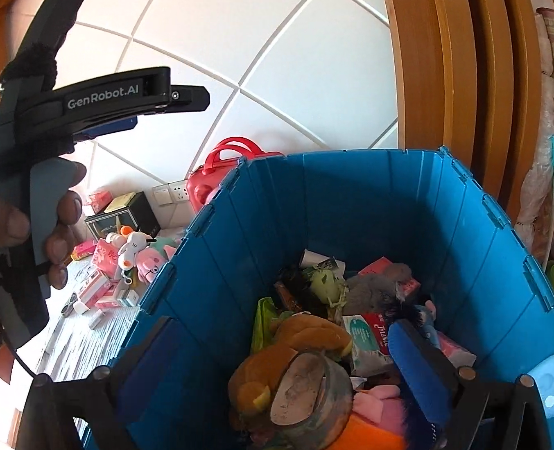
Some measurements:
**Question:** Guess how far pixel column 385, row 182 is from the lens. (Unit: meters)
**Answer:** 0.455 meters.

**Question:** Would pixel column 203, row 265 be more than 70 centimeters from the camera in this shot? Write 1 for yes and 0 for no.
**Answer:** 0

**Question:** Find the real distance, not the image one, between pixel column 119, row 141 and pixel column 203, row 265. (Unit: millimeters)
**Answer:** 760 millimeters.

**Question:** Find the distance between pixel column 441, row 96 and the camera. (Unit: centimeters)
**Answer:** 48.1 centimeters.

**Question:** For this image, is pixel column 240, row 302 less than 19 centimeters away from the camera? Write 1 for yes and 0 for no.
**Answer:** 0

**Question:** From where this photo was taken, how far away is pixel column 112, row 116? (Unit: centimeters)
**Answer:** 9.8 centimeters.

